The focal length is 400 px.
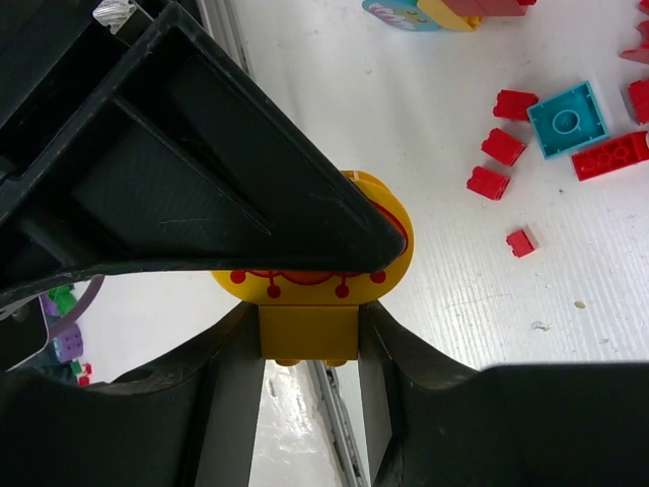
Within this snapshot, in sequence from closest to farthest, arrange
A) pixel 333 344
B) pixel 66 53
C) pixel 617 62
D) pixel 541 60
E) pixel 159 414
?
pixel 159 414, pixel 66 53, pixel 333 344, pixel 617 62, pixel 541 60

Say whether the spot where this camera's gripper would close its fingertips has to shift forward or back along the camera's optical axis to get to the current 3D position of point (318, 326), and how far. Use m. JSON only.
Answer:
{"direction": "back", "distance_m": 0.023}

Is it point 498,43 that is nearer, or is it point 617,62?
point 617,62

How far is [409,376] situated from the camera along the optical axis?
0.070m

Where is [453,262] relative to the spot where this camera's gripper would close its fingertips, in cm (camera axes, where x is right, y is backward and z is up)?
(9.6, -13.8, 0.8)

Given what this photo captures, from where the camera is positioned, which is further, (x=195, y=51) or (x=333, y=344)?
(x=333, y=344)

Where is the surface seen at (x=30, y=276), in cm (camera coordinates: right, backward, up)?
(-8.0, -10.7, -0.8)

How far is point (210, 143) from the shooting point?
103mm

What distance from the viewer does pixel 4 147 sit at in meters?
0.097

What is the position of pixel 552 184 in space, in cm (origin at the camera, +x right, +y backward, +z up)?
(13.8, -24.3, 3.8)

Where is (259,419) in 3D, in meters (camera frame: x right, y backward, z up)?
(-0.076, -0.447, -0.194)

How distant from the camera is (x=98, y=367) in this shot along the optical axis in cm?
70.9

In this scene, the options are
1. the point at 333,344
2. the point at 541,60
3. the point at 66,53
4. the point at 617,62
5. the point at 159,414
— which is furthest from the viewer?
the point at 541,60

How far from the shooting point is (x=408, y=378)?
0.068 metres

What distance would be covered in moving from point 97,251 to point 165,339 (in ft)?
1.610

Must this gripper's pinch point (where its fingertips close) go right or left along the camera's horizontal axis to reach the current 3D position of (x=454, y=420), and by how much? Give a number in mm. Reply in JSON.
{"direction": "right", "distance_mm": 20}

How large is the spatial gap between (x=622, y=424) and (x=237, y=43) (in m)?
0.427

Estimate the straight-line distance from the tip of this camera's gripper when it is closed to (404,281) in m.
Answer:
0.178

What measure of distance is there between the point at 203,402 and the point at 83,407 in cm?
3.1

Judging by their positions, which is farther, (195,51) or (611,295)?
(611,295)

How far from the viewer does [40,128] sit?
9.8 centimetres

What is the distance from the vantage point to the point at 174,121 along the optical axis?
9.9 cm

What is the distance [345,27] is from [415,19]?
0.079 metres

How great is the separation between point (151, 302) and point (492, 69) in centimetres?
50.4

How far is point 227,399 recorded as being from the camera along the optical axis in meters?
0.085

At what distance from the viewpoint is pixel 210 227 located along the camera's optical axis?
0.109 meters

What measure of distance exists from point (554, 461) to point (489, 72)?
0.899ft
